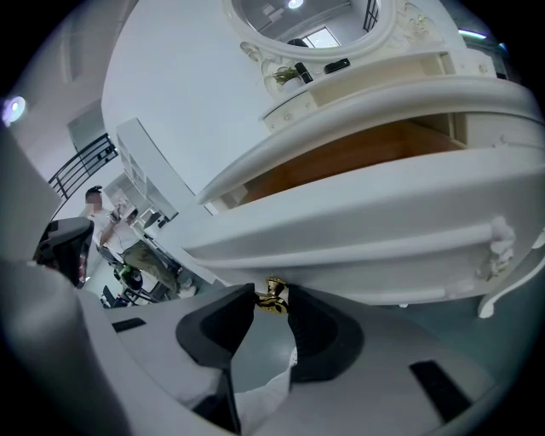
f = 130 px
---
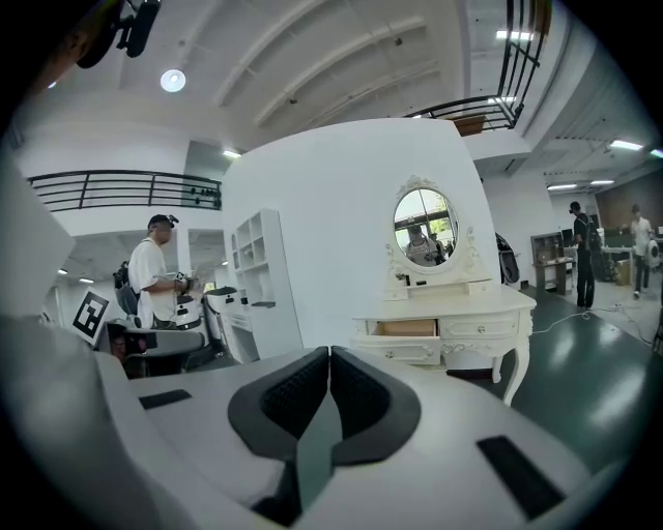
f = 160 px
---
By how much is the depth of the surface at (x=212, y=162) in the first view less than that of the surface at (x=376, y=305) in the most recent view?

254 millimetres

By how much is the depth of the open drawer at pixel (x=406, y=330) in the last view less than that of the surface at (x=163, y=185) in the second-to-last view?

167 millimetres

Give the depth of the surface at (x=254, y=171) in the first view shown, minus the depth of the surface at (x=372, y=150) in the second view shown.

-991 millimetres

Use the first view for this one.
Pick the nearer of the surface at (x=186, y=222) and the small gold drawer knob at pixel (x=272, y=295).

The small gold drawer knob at pixel (x=272, y=295)

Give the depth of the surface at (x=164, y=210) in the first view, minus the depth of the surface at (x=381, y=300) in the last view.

271 millimetres

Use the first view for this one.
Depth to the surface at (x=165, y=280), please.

1621 millimetres

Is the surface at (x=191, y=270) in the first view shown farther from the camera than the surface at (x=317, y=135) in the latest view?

No

